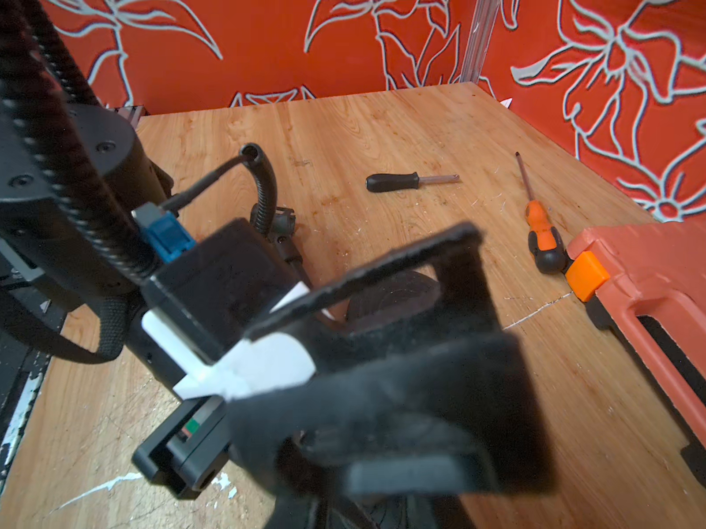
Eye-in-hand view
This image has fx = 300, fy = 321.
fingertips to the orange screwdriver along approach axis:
23 cm
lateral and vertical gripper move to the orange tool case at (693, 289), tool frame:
29 cm right / 5 cm down
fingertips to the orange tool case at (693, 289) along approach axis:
16 cm
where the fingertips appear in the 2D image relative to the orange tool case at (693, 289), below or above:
below
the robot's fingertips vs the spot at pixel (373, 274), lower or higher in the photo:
lower
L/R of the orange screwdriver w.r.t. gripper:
right
